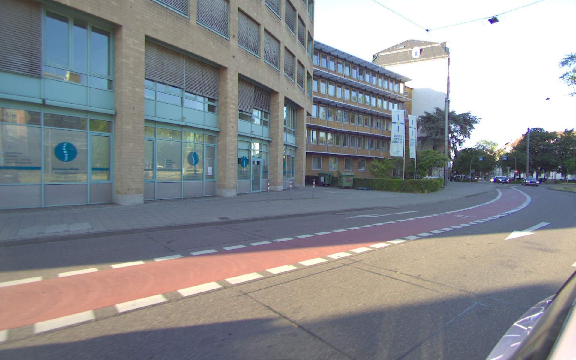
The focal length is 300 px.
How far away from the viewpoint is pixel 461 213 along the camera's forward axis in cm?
1277

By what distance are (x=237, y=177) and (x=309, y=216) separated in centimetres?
762

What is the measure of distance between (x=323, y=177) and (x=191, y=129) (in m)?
17.1

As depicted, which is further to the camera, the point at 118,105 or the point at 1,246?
the point at 118,105

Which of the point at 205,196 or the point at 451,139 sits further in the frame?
the point at 451,139

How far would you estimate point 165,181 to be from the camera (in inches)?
549

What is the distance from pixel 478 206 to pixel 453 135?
31402 millimetres

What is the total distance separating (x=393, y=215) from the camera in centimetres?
1209

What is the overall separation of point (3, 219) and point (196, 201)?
6.60 metres

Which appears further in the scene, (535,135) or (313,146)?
(535,135)

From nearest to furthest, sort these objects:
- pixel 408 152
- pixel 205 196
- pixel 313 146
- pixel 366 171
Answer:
pixel 205 196, pixel 408 152, pixel 313 146, pixel 366 171

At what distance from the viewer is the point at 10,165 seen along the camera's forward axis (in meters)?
9.78

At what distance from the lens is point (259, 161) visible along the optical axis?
20.8 m

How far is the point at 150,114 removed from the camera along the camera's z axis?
13264 mm

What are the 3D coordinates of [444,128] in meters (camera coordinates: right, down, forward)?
(22.51, -6.48, 41.70)

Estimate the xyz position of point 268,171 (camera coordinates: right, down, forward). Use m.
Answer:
(-1.15, -0.36, 21.21)

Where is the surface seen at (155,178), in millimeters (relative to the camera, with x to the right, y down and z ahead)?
(-5836, 90, 13522)

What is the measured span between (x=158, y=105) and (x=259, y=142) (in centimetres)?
776

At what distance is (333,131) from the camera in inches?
1511

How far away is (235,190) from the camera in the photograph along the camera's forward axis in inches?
658

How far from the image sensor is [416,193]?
74.6 feet

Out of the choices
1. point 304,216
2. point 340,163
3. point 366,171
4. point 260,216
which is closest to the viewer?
point 260,216

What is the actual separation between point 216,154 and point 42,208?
8022 millimetres
